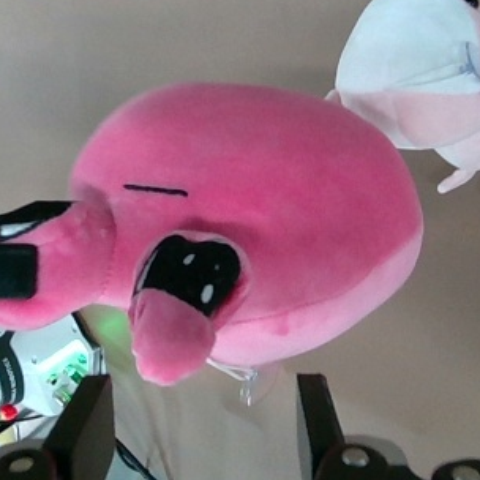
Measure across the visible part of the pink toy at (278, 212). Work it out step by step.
True size ≈ 18.4 cm
Endpoints: (40, 261), (412, 185)
Size in pixels = √((412 − 40)² + (261 − 185)²) = 380 px
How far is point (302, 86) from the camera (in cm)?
58.8
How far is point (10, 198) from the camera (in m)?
1.01
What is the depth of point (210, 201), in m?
0.27
